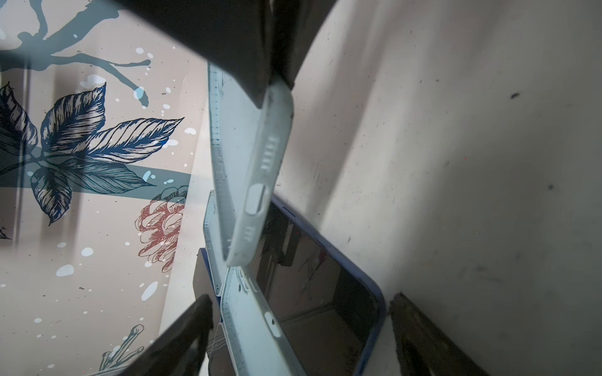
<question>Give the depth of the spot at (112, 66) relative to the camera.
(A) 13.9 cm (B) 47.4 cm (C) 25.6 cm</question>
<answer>B</answer>
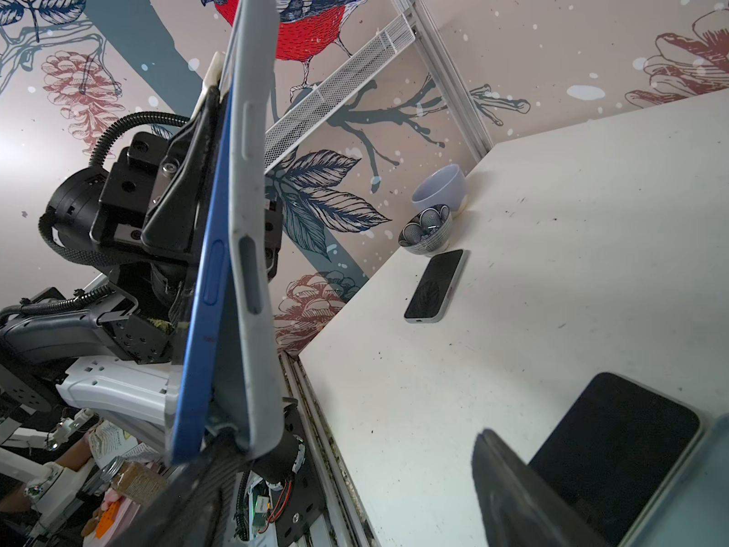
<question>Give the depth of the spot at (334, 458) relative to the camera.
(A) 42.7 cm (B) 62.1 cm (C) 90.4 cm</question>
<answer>A</answer>
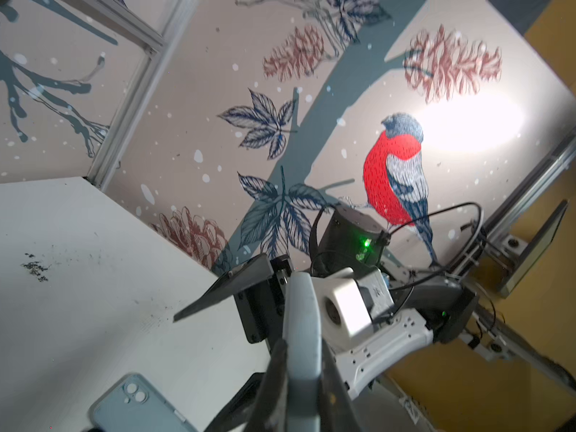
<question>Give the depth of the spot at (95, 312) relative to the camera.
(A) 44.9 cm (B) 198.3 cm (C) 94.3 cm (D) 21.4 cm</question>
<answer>A</answer>
